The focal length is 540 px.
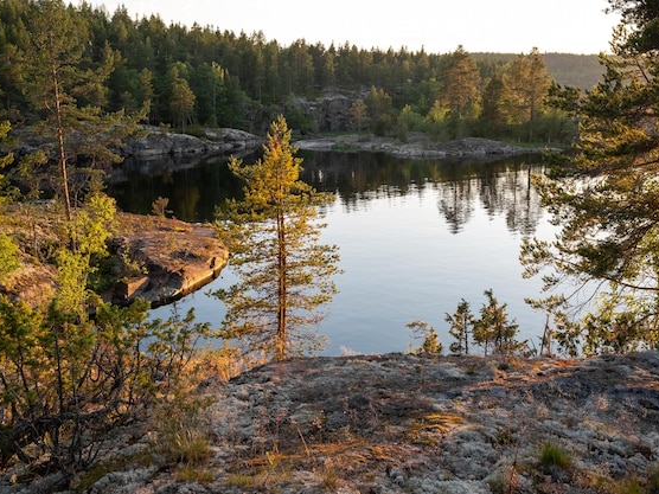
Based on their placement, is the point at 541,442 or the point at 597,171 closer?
the point at 541,442

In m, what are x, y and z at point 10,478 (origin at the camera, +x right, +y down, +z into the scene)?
(-4.01, 2.90, 6.78)

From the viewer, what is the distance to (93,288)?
102ft

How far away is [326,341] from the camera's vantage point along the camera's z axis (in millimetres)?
24955

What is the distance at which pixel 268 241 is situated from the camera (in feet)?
73.5

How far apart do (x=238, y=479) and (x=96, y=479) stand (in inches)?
72.0

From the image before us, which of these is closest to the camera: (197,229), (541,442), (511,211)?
(541,442)

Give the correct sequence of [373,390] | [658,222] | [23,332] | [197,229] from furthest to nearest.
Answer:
[197,229] → [658,222] → [373,390] → [23,332]

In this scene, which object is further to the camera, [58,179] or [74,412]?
[58,179]

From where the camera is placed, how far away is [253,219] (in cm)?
2165

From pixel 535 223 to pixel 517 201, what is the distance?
9745 millimetres

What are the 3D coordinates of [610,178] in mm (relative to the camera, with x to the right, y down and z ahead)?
(7718, -1884, 14667)

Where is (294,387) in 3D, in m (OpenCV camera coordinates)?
(-0.69, 2.78, 10.62)

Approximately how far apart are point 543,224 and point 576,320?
976 inches

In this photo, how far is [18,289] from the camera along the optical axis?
27.8 metres

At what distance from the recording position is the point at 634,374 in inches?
428

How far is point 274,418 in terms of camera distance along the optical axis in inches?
348

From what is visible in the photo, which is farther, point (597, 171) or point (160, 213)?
point (160, 213)

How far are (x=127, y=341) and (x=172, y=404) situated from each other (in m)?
1.40

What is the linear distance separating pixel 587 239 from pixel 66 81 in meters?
25.6

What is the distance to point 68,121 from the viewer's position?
27792 mm

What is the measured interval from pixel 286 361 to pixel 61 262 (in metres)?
8.97

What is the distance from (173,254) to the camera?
37.8m
